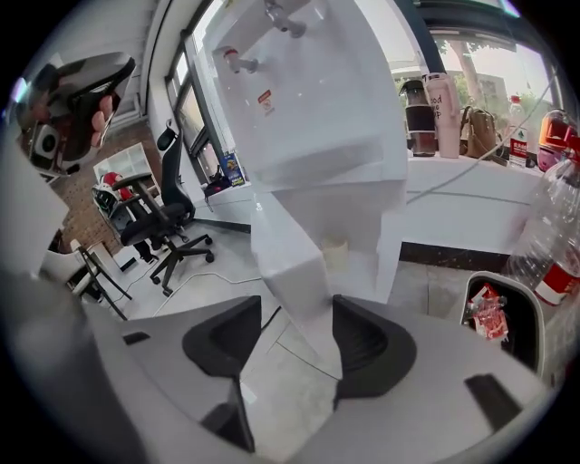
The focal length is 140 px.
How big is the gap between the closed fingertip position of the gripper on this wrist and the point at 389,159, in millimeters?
187

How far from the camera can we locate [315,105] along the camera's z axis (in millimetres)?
151

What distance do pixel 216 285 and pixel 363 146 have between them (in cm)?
83.7

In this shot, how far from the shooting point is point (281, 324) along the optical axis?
1.338 feet

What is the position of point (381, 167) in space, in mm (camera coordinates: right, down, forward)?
(109, -80, 144)

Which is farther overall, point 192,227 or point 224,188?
point 192,227

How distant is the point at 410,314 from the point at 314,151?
1.671ft

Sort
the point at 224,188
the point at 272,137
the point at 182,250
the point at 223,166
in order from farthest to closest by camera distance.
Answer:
the point at 224,188, the point at 223,166, the point at 182,250, the point at 272,137

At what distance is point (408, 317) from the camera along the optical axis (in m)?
0.30

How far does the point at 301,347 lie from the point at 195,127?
7.672ft

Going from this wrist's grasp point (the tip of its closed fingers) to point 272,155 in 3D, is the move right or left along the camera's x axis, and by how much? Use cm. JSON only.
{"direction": "left", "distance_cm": 3.4}

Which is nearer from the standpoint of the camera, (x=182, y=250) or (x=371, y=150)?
(x=371, y=150)

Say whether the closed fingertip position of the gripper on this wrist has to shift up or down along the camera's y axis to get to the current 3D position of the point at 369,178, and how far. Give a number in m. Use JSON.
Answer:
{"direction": "up", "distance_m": 0.122}

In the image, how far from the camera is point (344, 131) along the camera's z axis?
147 millimetres

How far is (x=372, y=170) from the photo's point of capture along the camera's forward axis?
0.15 m

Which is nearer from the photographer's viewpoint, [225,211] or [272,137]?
[272,137]

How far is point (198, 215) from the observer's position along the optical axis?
188.9 cm

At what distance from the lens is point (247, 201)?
2.835 ft

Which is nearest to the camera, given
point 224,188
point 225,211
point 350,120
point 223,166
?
point 350,120

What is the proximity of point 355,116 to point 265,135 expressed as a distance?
16.8cm

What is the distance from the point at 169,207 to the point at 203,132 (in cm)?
105.9

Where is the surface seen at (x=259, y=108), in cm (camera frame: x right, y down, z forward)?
(-6.4, -23.0, 20.1)

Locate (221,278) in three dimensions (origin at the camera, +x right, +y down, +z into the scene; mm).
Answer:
(-413, 267, 705)

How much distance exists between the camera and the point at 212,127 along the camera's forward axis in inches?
40.82

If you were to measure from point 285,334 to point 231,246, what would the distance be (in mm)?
799

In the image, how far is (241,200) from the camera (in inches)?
35.67

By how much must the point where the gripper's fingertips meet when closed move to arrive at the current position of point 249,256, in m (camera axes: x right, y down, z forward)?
(-0.267, 0.102, 0.707)
